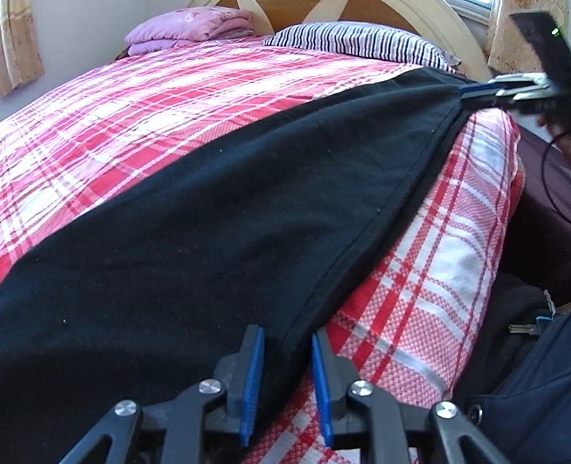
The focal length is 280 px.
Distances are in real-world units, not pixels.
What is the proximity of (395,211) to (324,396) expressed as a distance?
0.438 ft

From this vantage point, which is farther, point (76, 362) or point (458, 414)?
point (76, 362)

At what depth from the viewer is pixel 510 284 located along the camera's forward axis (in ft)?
0.677

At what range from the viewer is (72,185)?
0.207m

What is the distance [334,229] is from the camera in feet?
0.532

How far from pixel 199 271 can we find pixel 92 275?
0.061m

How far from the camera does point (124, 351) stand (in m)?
0.100

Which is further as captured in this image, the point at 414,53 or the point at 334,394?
the point at 414,53

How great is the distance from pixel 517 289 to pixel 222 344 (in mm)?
256

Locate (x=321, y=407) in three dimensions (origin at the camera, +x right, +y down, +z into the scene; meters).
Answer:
(0.012, 0.055, 0.075)

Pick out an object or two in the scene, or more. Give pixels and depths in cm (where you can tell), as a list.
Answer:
- folded pink blanket (188, 28)
- striped pillow (357, 41): 69.7 cm

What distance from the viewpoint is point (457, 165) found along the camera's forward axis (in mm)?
217

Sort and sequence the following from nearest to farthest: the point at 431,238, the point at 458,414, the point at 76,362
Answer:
the point at 458,414, the point at 76,362, the point at 431,238

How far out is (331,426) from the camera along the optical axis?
6.3cm

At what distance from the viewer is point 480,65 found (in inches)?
28.48

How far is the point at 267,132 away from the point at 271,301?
146 mm

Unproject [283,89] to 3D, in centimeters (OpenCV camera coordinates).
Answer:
(-0.2, -20.4, 36.3)

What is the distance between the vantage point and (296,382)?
11.0 centimetres
